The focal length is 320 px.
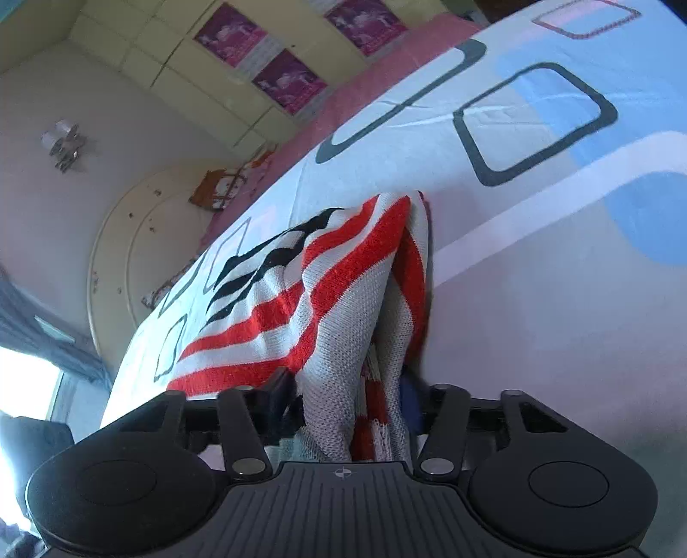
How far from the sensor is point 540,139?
15.5 centimetres

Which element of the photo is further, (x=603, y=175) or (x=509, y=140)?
(x=509, y=140)

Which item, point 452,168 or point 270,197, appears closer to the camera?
point 452,168

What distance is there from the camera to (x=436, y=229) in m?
0.188

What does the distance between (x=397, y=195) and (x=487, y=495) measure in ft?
0.519

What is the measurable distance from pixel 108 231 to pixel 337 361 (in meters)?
1.804

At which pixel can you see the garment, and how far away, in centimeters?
(335, 292), 13.7 centimeters

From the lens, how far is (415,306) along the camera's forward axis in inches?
5.87

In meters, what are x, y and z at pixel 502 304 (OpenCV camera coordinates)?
(0.072, 0.003, 0.134)

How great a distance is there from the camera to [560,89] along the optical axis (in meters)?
0.155

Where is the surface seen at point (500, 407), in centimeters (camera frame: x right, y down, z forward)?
(4.4, 3.1, 7.8)

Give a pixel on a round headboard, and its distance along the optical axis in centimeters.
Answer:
(142, 258), 147.6 centimeters

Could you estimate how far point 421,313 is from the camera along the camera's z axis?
0.492 feet

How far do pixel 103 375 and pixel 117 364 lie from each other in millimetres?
102

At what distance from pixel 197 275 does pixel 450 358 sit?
0.553 meters

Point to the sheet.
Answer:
(537, 301)

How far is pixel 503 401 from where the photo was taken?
0.080m

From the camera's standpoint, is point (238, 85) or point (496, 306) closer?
point (496, 306)

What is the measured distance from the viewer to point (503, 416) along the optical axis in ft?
0.242

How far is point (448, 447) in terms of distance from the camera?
0.208ft
